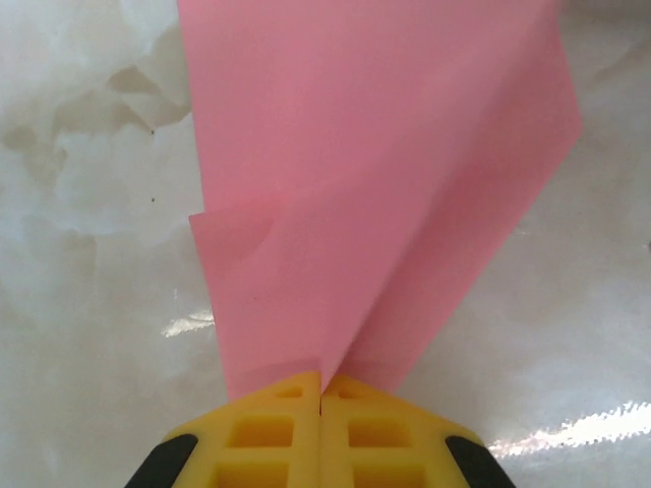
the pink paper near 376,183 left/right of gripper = right
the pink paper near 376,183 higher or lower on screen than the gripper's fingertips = higher
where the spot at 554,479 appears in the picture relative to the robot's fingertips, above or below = below
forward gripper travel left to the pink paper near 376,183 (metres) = 0.028
